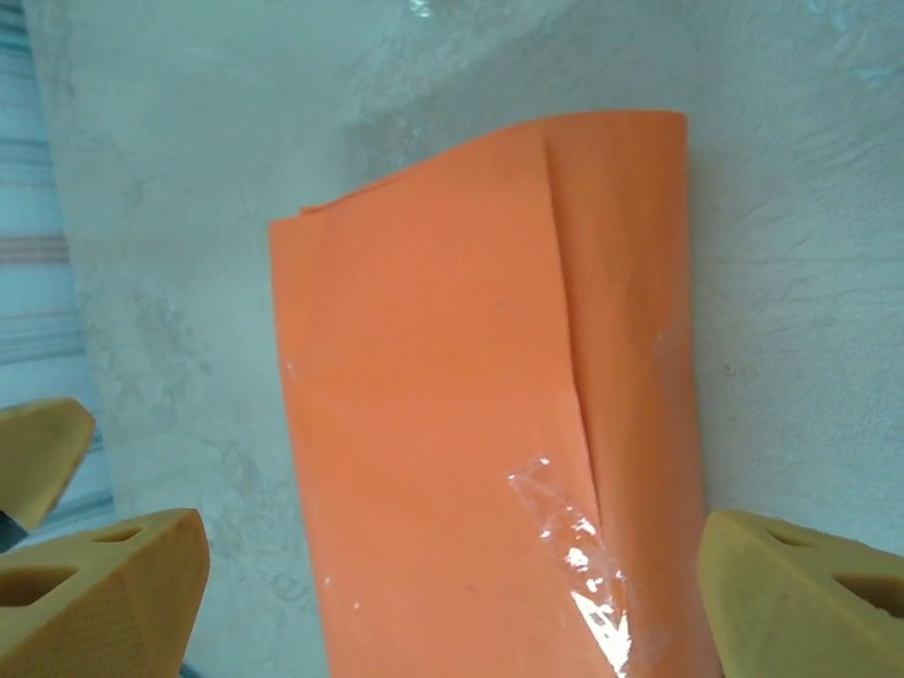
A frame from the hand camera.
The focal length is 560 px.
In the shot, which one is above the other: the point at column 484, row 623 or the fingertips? The fingertips
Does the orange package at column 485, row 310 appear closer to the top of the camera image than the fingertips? Yes
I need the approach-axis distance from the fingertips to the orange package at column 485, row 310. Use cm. Around 7.6 cm
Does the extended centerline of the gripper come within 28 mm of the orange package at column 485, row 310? Yes
